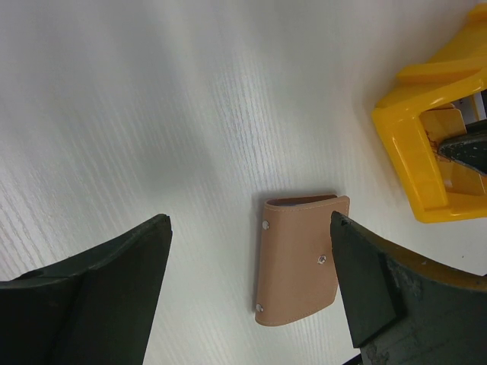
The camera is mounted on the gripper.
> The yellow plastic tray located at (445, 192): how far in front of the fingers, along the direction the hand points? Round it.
7 cm
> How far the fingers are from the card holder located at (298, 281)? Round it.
12 cm
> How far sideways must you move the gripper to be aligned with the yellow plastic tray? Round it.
16 cm right
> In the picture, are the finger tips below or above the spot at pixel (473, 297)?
above
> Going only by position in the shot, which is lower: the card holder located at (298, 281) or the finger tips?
the card holder located at (298, 281)
